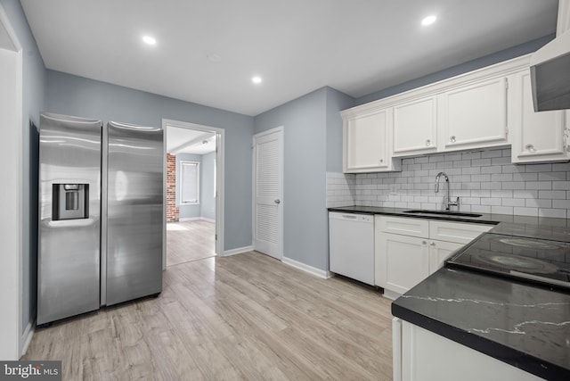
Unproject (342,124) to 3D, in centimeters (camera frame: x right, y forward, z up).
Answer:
(80, 333, 92)

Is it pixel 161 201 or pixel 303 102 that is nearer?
pixel 161 201

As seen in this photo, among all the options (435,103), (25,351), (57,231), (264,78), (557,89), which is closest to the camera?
(557,89)

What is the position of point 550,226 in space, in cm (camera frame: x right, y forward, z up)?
(185, 167, -25)

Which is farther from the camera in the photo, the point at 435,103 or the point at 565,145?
the point at 435,103

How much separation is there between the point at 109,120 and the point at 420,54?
3642mm

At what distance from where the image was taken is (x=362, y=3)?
1.75 metres

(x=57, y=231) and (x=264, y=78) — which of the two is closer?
(x=57, y=231)

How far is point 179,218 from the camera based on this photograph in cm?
833

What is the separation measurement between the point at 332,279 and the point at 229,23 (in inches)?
115

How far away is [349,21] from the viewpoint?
194 cm

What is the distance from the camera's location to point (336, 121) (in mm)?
3244

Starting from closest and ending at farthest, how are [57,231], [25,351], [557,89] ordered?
[557,89]
[25,351]
[57,231]

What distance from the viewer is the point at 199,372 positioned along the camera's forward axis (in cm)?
154

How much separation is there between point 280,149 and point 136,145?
1.99 meters

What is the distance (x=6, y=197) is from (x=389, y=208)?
11.4 feet

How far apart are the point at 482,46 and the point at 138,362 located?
3852mm

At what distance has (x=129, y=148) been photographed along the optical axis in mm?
2379

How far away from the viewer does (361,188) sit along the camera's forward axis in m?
3.49

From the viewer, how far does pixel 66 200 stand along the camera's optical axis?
2.12 metres

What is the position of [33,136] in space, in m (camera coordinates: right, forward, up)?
(-2.15, 2.04, 0.46)

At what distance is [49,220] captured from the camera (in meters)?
1.99

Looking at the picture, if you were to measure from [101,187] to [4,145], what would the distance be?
76 centimetres
